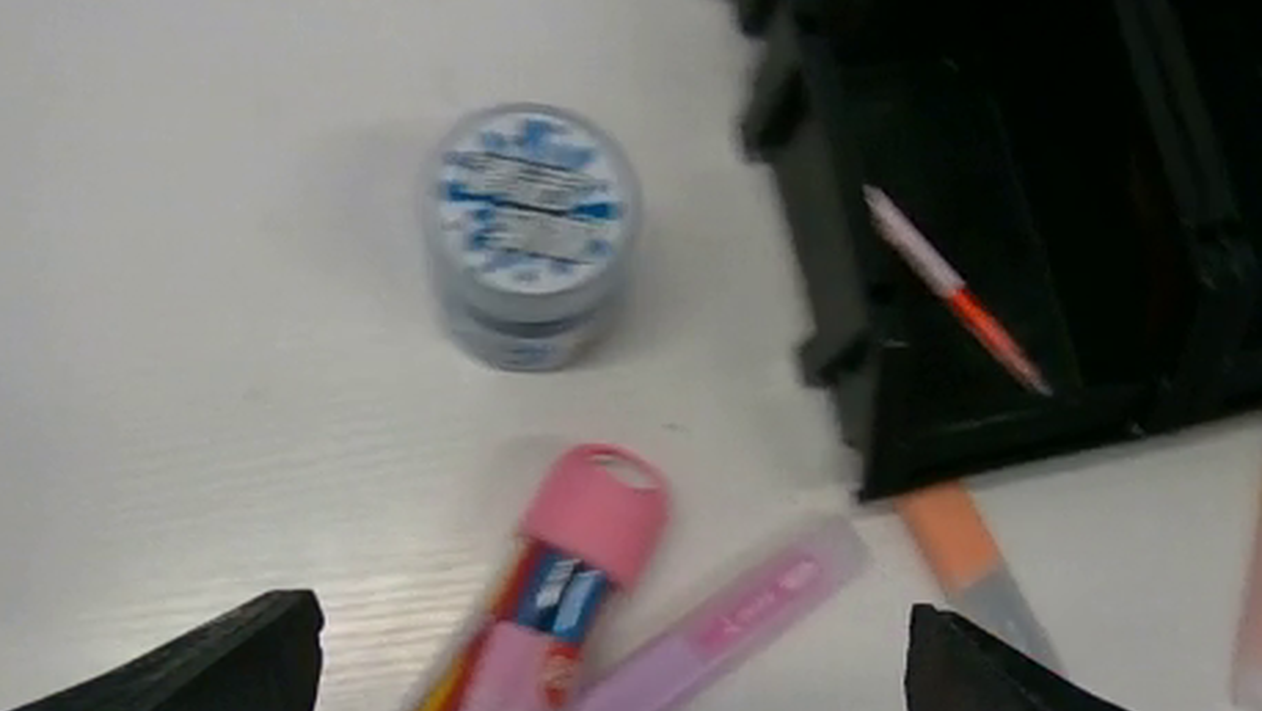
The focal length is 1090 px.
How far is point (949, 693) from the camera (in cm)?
12.7
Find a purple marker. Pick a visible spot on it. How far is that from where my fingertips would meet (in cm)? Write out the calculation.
Where the fingertips would meet: at (606, 624), depth ≈ 14.9 cm
Purple marker: at (805, 574), depth ≈ 36.8 cm
Ahead = object depth − fingertip depth = 36.8 − 14.9 = 21.9 cm
Right of the fingertips ≈ 5.9 cm
Down from the fingertips ≈ 0.8 cm
Distance = √(ahead² + right² + down²) = √(21.9² + 5.9² + 0.8²) = 22.7 cm
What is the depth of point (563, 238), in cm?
31.7
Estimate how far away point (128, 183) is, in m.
0.372
